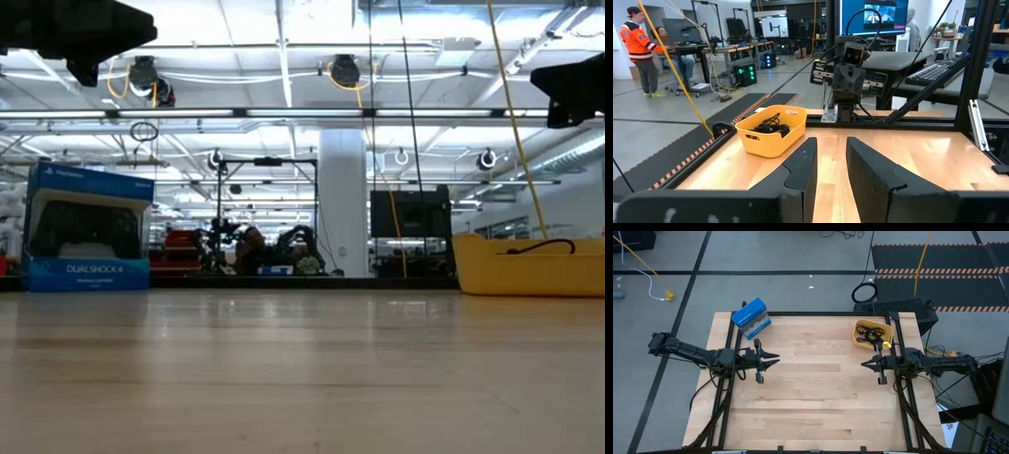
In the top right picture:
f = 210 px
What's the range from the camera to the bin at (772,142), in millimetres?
I'd say 533 mm.
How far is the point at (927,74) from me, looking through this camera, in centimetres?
The point at (927,74) sits about 96.2 cm away.
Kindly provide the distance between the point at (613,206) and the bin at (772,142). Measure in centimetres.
Estimated: 177.7 cm.
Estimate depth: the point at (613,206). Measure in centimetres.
I'd say 153.0 cm.
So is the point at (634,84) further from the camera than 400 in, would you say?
no
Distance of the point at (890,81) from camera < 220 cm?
yes
